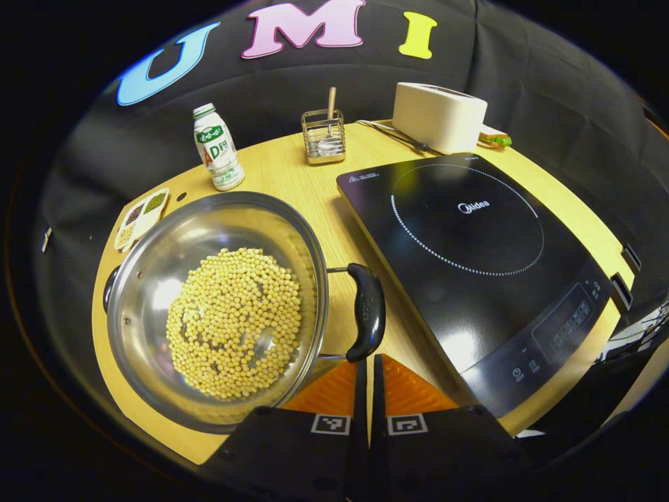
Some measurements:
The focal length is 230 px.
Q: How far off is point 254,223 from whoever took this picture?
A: Point 254,223 sits about 9.8in away.
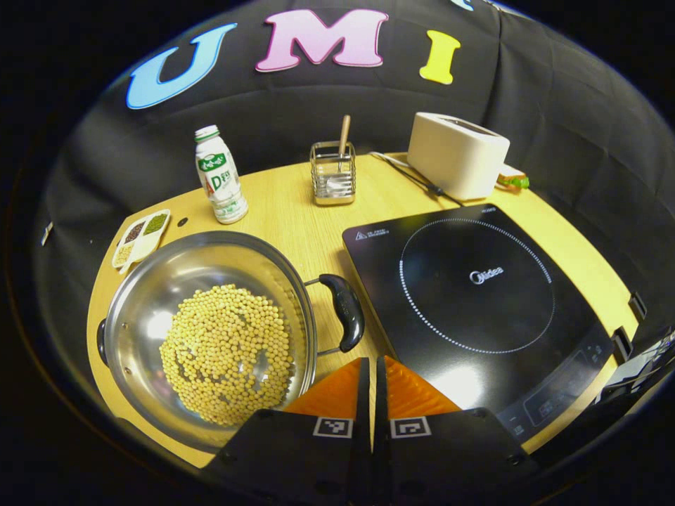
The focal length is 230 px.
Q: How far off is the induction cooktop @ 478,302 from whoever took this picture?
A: The induction cooktop @ 478,302 sits about 7.0in away.
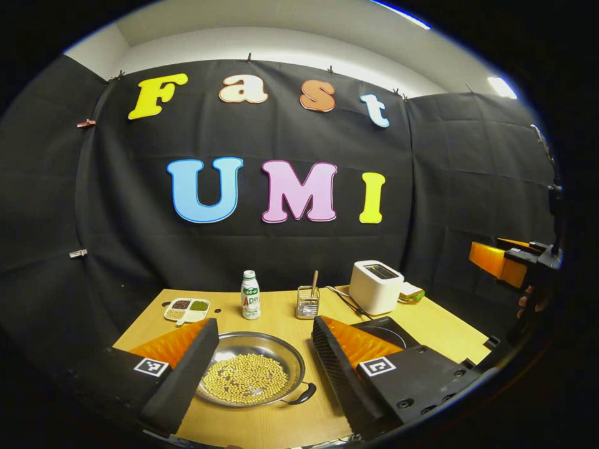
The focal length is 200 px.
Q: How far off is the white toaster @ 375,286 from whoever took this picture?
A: The white toaster @ 375,286 sits about 23.6in away.
